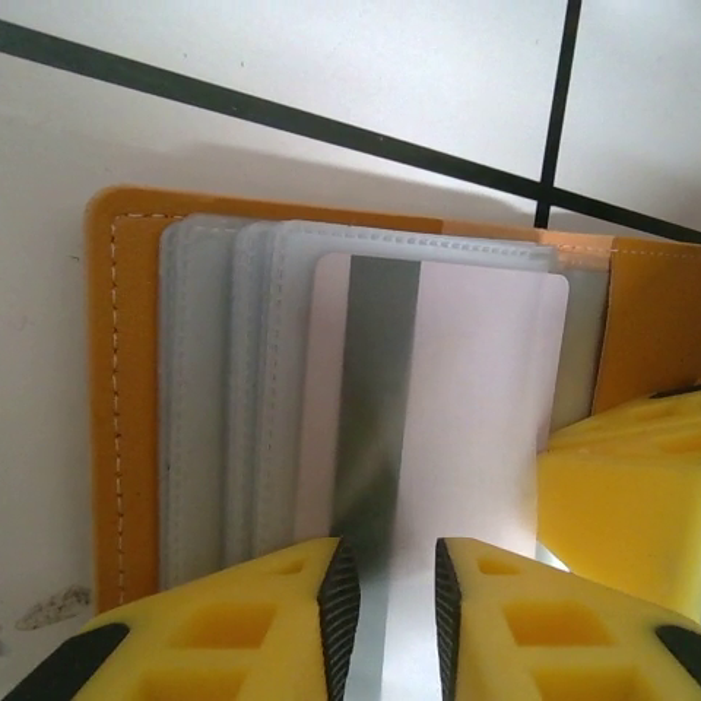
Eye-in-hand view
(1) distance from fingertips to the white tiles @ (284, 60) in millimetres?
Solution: 83 mm
